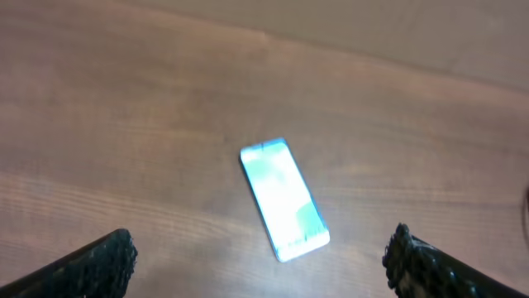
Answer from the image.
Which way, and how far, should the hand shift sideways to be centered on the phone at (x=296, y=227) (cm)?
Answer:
Estimate: 4.0 cm right.
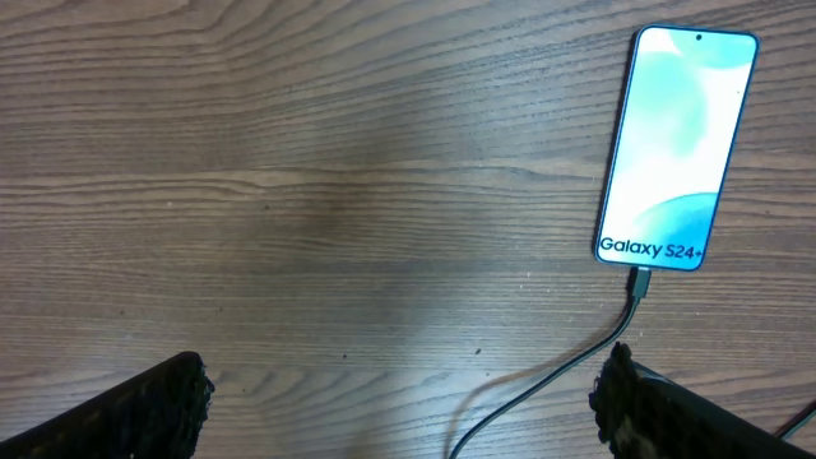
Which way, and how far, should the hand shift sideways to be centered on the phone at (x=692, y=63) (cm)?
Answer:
Estimate: 18.2 cm right.
